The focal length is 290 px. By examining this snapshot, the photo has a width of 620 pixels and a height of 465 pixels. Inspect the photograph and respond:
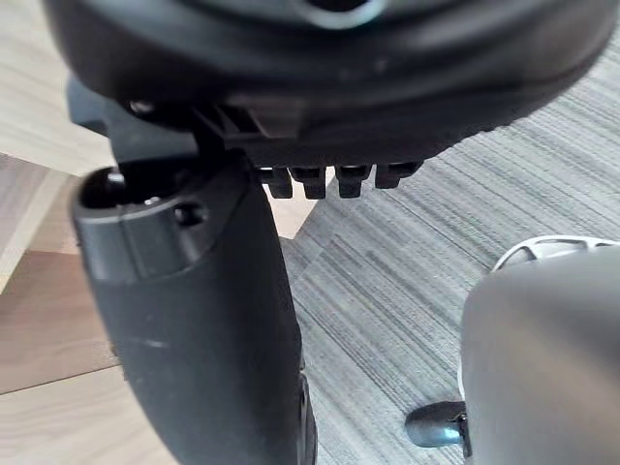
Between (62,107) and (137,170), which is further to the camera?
(62,107)

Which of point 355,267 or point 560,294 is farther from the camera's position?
point 355,267

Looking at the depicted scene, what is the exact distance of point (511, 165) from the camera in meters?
0.583

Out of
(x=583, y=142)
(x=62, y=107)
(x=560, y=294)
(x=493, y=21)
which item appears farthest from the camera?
(x=583, y=142)

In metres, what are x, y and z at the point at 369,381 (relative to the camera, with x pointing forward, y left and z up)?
(0.623, -0.114, -0.309)

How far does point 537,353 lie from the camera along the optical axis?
0.145 meters

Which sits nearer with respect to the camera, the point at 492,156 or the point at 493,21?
the point at 493,21

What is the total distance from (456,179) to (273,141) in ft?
2.085

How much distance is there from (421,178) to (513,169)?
6.74 inches

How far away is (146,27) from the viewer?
0.040m

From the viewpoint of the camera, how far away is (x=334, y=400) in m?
0.643

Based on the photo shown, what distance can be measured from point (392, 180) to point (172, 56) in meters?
0.087

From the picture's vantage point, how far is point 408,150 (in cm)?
7.3

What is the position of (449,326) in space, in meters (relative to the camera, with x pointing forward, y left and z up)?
(0.583, -0.267, -0.182)

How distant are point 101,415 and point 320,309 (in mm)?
455

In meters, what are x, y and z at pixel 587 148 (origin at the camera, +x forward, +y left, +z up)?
(0.543, -0.508, 0.162)

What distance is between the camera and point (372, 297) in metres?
0.642

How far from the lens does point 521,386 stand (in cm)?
14.2

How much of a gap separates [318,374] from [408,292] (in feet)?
0.902

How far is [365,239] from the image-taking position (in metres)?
0.664

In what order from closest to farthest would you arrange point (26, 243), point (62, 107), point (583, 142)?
point (62, 107), point (26, 243), point (583, 142)

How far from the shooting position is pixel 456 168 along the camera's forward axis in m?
0.618

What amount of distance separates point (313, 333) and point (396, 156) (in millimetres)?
652
